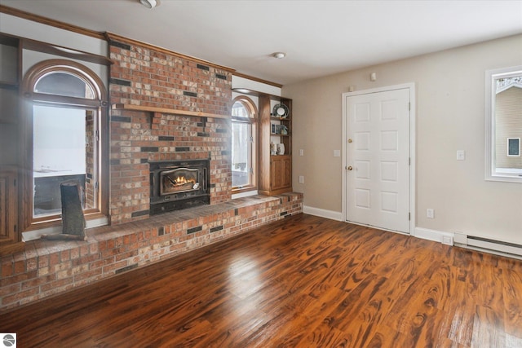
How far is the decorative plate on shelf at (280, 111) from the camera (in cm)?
510.5
